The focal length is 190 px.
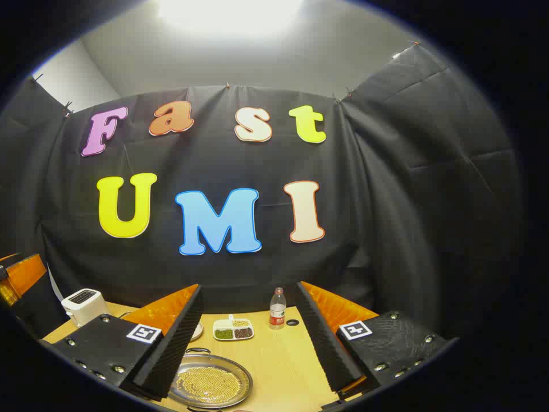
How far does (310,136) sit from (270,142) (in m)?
0.208

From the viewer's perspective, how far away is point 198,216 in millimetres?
678

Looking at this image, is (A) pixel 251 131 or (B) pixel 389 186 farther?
(A) pixel 251 131

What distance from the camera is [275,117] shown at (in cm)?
80.2

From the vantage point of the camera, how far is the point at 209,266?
26.94 inches

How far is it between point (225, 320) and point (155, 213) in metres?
0.600

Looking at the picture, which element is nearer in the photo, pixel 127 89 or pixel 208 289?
pixel 208 289

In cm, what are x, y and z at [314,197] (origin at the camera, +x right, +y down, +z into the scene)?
(17.8, -4.5, 80.6)

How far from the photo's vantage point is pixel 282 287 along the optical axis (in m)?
0.758

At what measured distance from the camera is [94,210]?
0.544m

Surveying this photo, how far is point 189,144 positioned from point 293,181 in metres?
0.484

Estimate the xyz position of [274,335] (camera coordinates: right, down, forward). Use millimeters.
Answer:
(26, 557, 541)

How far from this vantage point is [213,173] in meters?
0.706

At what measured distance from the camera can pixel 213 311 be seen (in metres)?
0.681

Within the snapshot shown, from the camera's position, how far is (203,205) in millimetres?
686

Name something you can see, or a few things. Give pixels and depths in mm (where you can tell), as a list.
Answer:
- pale wooden counter [279,360]
- red label [277,321]: 583 mm

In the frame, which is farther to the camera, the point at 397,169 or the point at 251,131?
the point at 251,131

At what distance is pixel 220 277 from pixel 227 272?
1.68 inches
